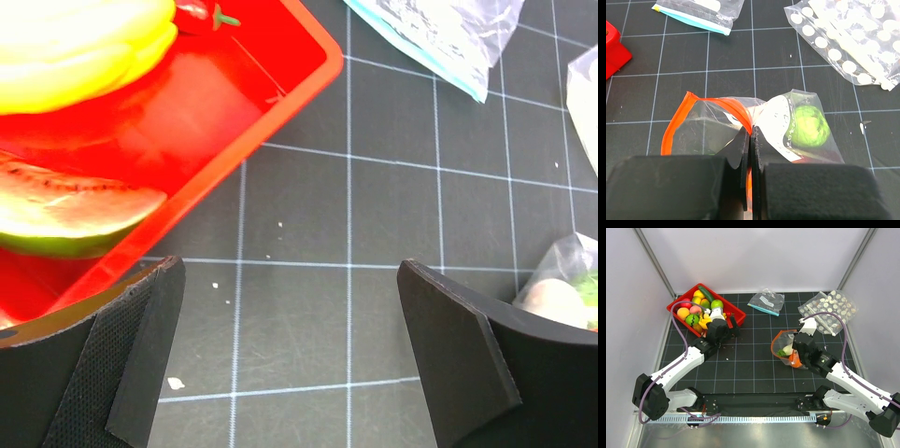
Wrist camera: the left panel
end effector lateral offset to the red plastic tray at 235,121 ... Left by 0.052 meters.
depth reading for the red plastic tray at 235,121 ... 0.323 meters.
